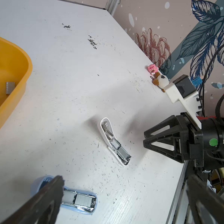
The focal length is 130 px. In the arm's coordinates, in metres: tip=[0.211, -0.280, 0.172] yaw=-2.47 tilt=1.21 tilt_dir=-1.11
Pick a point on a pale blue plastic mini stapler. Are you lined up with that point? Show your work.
Pale blue plastic mini stapler: pixel (80, 200)
Going straight down, the gripper lands at: (75, 202)
Gap right in the image ≈ 0.006 m
Gap up in the image ≈ 0.001 m
Image right, in the arm's axes = (cos(yaw), sin(yaw)) = (cos(-2.47), sin(-2.47)) = (-0.783, -0.622)
Image up, in the arm's axes = (-sin(yaw), cos(yaw)) = (0.622, -0.783)
Move = gap right × image right + gap up × image up = 0.006 × (-0.783, -0.622) + 0.001 × (0.622, -0.783) = (-0.004, -0.005) m
Goal = tip + move = (0.211, -0.280) + (-0.004, -0.005) = (0.207, -0.285) m
Distance to move = √((-0.004)² + (-0.005)²) = 0.006 m
Lined up (within 0.02 m)? 0.006 < 0.02, so yes
